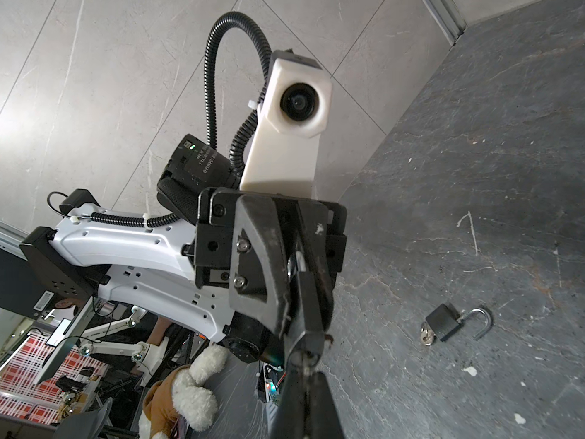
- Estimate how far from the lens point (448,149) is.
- Around 18.6 in.
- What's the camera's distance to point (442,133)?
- I'd say 20.0 in.
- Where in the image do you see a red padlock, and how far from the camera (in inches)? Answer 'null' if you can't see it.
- null
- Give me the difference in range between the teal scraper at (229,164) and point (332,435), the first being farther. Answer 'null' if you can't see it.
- null
